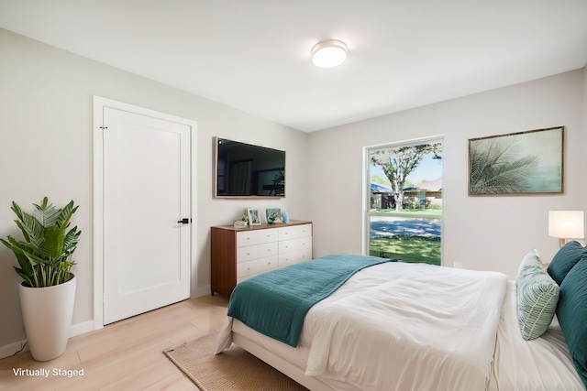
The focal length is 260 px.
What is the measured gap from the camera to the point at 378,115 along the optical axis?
395 cm

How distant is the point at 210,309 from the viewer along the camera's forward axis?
2.87 m

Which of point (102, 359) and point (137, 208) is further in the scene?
point (137, 208)

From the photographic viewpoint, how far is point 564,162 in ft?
8.59

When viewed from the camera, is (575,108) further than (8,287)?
Yes

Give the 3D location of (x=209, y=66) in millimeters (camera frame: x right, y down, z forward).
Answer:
(-821, -1265, 2510)

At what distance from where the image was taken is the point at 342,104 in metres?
3.49

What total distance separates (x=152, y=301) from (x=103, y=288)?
53 centimetres

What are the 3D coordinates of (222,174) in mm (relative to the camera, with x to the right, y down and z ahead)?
(-959, -285, 3463)

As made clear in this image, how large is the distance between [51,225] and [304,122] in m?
3.40

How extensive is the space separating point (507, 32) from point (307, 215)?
11.9 ft

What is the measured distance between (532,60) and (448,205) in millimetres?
1703

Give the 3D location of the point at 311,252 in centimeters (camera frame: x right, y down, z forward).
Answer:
(29, 93, 421)

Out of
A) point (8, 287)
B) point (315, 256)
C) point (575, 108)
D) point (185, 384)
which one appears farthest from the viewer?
point (315, 256)

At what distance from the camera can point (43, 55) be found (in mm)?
2168

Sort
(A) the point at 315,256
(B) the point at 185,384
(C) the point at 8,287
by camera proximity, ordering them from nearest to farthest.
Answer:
(B) the point at 185,384, (C) the point at 8,287, (A) the point at 315,256

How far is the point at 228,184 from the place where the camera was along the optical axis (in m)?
3.54

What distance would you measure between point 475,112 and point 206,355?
3851 millimetres

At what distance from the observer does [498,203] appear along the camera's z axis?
2.98 meters

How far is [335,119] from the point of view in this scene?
4148mm

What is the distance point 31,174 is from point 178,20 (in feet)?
5.67

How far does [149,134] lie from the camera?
2791mm

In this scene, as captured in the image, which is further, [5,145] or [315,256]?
[315,256]
